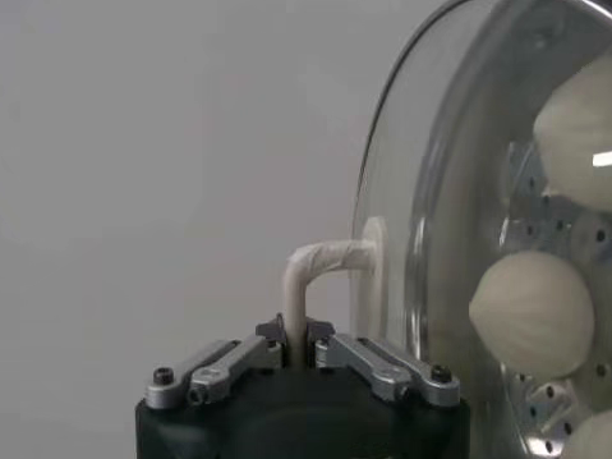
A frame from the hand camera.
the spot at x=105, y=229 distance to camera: 436 millimetres
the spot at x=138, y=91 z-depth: 451 millimetres
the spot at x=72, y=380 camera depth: 427 millimetres
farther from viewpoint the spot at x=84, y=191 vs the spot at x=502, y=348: The spot at x=84, y=191
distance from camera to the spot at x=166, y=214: 451 millimetres
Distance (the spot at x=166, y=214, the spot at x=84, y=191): 90 millimetres
